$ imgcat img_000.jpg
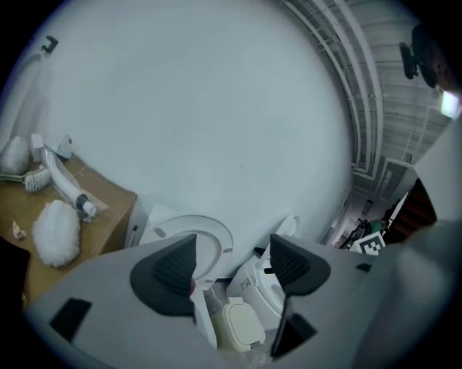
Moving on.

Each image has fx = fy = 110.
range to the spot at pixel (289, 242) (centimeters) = 6.9
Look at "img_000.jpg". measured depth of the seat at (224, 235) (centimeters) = 39.8
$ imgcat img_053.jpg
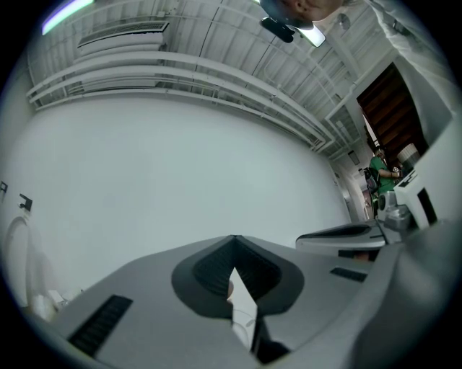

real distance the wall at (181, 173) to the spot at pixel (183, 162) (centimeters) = 10.0
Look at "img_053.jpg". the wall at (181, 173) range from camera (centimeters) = 70.3
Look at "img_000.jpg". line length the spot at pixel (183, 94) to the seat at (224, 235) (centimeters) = 61.4
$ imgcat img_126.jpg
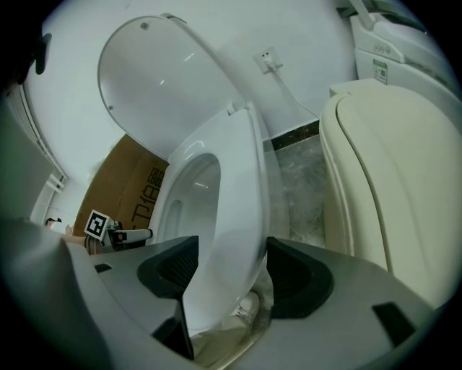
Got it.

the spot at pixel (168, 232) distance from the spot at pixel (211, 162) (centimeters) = 24.6
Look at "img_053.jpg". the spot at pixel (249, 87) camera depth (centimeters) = 127.9
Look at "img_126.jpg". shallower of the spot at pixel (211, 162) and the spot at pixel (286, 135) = spot at pixel (211, 162)
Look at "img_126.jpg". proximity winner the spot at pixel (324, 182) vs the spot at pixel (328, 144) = spot at pixel (328, 144)
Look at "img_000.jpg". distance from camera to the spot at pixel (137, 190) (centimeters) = 41.6
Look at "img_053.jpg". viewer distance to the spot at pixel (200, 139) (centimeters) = 90.8
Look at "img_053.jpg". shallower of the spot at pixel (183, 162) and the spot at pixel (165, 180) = spot at pixel (165, 180)
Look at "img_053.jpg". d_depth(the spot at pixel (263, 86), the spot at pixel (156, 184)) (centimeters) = 42.0
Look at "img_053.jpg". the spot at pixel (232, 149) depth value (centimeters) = 101.2
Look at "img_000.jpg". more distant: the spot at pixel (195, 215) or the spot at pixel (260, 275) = spot at pixel (260, 275)
